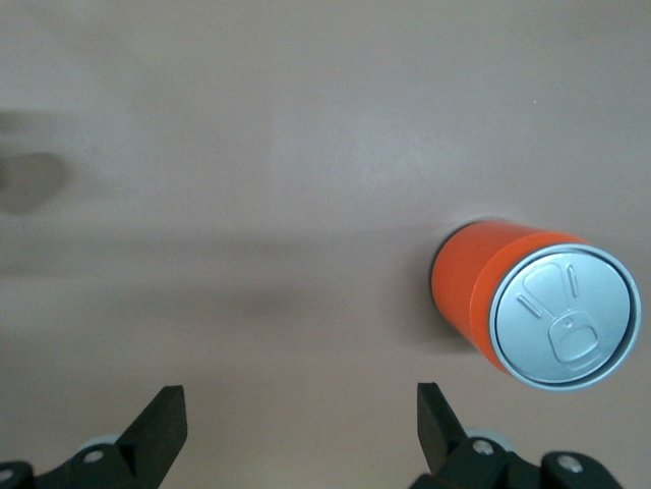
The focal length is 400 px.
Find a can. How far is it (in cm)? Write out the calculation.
Location: (545, 303)
Edge pixels: (498, 367), (570, 234)
Apparent size = √((570 - 498)² + (367 - 234)²) = 151 px
True size ≈ 16.6 cm
Depth = focal length × true size / apparent size = 400 × 16.6 / 151 = 44.0 cm
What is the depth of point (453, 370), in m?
0.650
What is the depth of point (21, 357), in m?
0.638
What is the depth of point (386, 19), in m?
0.566
